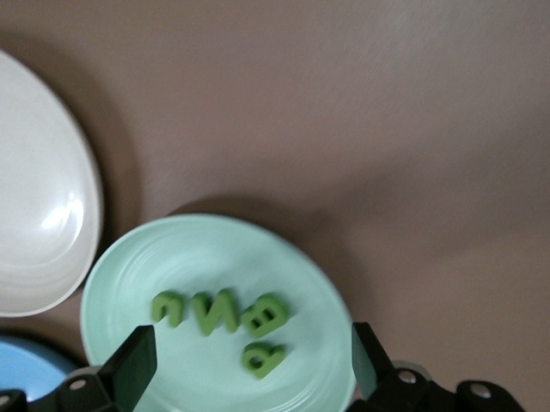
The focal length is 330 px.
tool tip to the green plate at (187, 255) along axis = 0.078m
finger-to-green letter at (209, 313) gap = 0.091m
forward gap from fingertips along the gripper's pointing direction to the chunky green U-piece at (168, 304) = 0.082m
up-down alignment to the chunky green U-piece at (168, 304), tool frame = 0.022m down
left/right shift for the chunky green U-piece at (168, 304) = 0.069m to the left
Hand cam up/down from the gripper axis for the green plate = Up
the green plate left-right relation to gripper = Left
